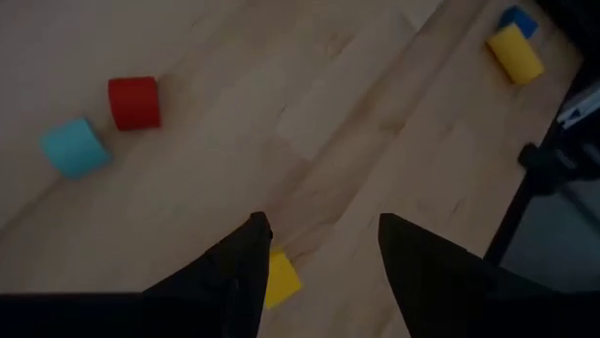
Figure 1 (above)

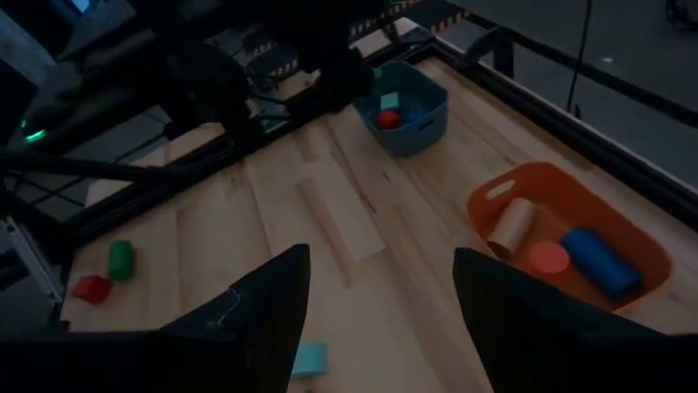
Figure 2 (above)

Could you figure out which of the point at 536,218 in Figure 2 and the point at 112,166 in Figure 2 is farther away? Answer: The point at 112,166 in Figure 2
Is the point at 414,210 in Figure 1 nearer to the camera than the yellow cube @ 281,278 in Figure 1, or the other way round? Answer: The yellow cube @ 281,278 in Figure 1
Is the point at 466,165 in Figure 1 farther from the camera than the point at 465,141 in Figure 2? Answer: No
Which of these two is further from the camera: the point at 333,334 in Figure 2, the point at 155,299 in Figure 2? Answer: The point at 155,299 in Figure 2
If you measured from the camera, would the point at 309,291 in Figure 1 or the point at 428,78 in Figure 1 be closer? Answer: The point at 309,291 in Figure 1
